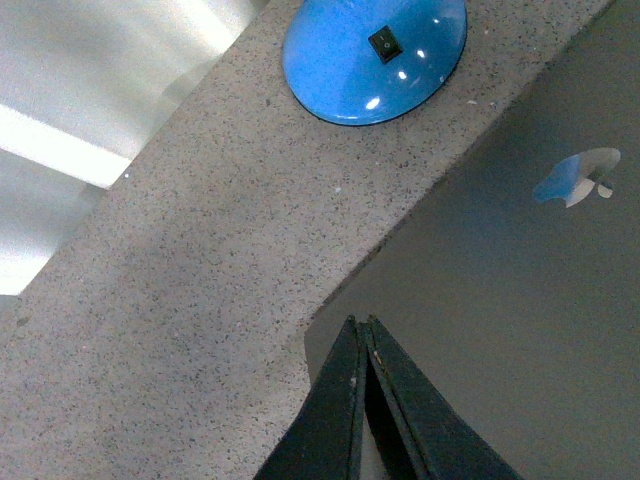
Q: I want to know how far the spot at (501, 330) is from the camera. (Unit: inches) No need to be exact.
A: 9 inches
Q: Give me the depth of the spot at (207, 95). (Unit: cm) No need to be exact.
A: 36 centimetres
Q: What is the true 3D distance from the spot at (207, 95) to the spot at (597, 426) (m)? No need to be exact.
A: 0.36 metres
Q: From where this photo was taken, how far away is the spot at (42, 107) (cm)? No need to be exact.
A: 29 centimetres
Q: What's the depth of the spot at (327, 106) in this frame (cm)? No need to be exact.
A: 29 centimetres
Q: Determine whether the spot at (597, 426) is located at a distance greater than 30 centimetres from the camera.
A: No
